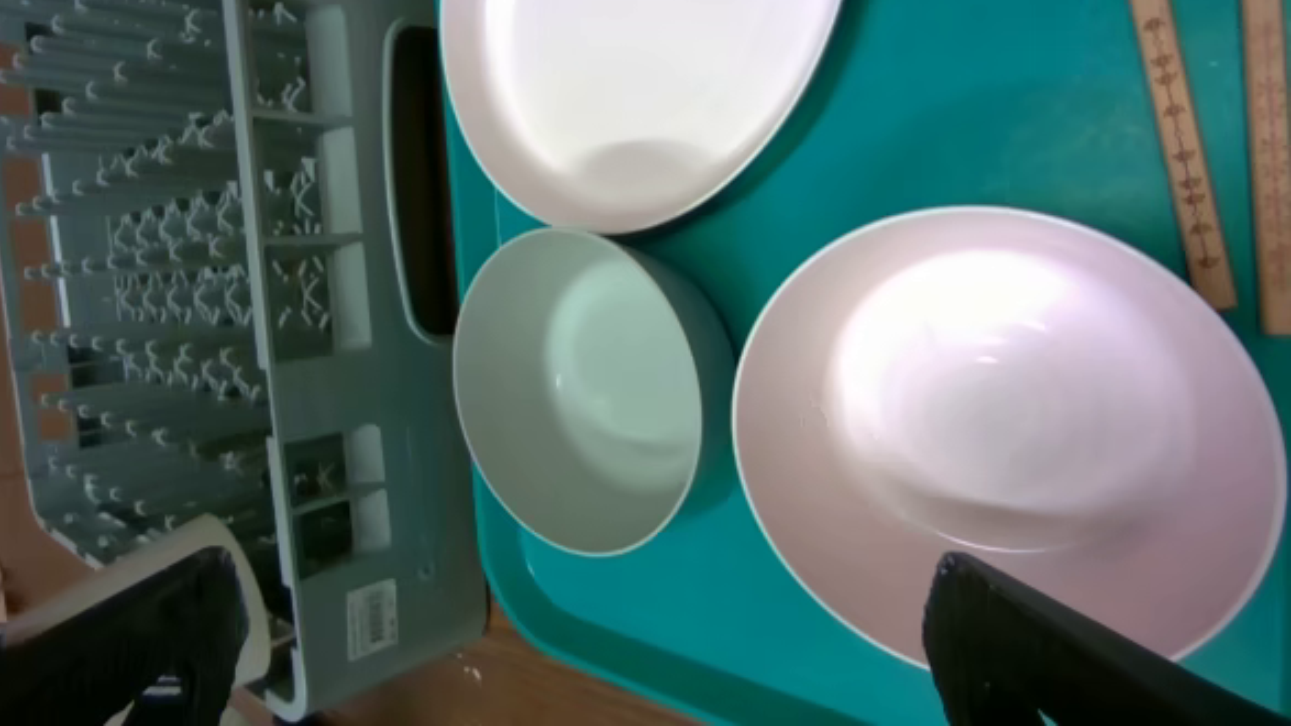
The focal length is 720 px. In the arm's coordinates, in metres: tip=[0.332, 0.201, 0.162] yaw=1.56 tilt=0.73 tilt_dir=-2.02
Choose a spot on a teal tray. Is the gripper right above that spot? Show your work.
Teal tray: at (975, 106)
Spot straight below the gripper: (915, 385)
Offset right in the picture ≈ 0.010 m
Offset up in the picture ≈ 0.082 m
Picture right, in the arm's axes = (cos(yaw), sin(yaw)) = (cos(1.56), sin(1.56)) = (0.011, 1.000)
Picture up, in the arm's axes = (-sin(yaw), cos(yaw)) = (-1.000, 0.011)
Move = offset right × picture right + offset up × picture up = 0.010 × (0.011, 1.000) + 0.082 × (-1.000, 0.011) = (-0.082, 0.011) m
Goal = tip + move = (0.332, 0.201) + (-0.082, 0.011) = (0.250, 0.212) m
Length of the move = √((-0.082)² + 0.011²) = 0.083 m
Lined up (within 0.02 m)? 0.083 ≥ 0.02, so no
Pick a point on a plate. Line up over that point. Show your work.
Plate: at (634, 42)
Spot straight below the gripper: (915, 385)
Offset right in the picture ≈ -0.109 m
Offset up in the picture ≈ 0.117 m
Picture right, in the arm's axes = (cos(yaw), sin(yaw)) = (cos(1.56), sin(1.56)) = (0.011, 1.000)
Picture up, in the arm's axes = (-sin(yaw), cos(yaw)) = (-1.000, 0.011)
Move = offset right × picture right + offset up × picture up = -0.109 × (0.011, 1.000) + 0.117 × (-1.000, 0.011) = (-0.118, -0.108) m
Goal = tip + move = (0.332, 0.201) + (-0.118, -0.108) = (0.214, 0.093) m
Length of the move = √((-0.118)² + (-0.108)²) = 0.160 m
Lined up already (within 0.02 m)? 0.160 ≥ 0.02, so no
